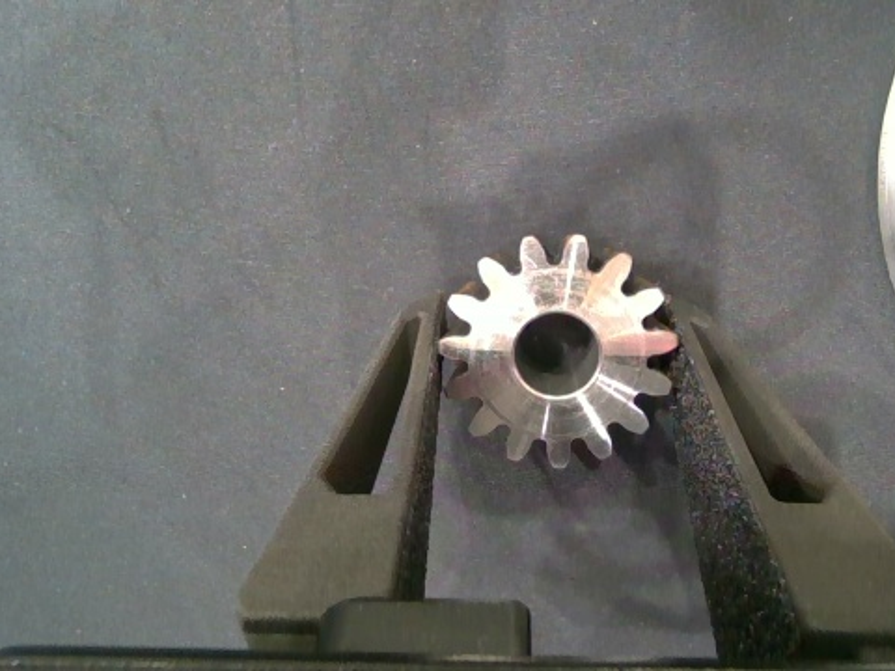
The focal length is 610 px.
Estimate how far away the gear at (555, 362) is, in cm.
10.9
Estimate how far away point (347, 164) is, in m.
0.125
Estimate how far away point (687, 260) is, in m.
0.124
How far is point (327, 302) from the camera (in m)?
0.131
